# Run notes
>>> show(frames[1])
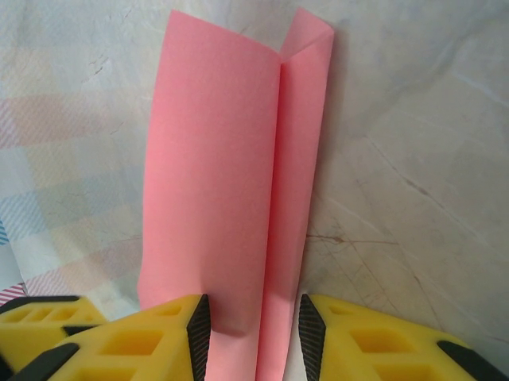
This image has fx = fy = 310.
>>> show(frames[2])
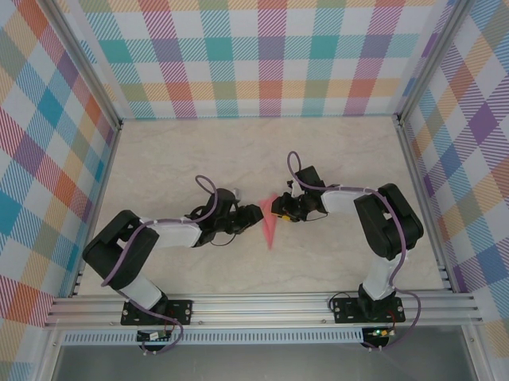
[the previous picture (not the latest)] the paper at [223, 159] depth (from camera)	7.5 cm
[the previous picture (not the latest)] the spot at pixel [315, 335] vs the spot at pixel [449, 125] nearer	The spot at pixel [449, 125]
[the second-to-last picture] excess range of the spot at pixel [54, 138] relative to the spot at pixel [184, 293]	11.5 cm
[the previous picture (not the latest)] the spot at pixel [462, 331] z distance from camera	6.4 cm
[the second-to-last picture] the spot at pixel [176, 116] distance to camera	7.6 cm
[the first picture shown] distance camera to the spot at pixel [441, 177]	5.8 cm
